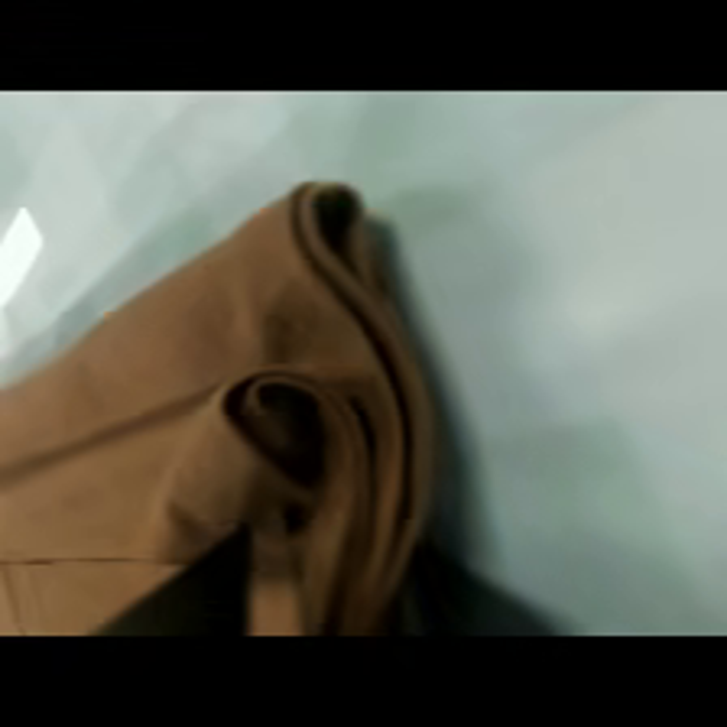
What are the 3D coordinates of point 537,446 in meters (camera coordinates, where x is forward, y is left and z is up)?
(0.136, -0.041, -0.008)

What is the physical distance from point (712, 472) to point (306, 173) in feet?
0.298

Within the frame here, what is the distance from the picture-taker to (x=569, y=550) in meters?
0.141

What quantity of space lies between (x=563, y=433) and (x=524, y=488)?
0.016 meters

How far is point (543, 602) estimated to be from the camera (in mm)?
150

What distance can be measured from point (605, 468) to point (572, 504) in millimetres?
11

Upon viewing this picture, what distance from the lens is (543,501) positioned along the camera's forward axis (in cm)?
14.0

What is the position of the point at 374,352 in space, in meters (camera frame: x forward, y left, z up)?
(0.140, -0.011, 0.010)

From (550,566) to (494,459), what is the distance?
0.024 meters

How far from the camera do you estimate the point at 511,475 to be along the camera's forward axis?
0.143m

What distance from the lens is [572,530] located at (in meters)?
0.138

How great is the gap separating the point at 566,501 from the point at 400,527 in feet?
0.101

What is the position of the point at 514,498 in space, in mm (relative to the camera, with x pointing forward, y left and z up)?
(145, -39, -18)

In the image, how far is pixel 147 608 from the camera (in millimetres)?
138

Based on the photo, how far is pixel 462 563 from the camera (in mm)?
161

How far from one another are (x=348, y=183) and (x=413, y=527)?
0.216 feet

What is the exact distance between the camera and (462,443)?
0.148 meters

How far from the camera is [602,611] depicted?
141 mm
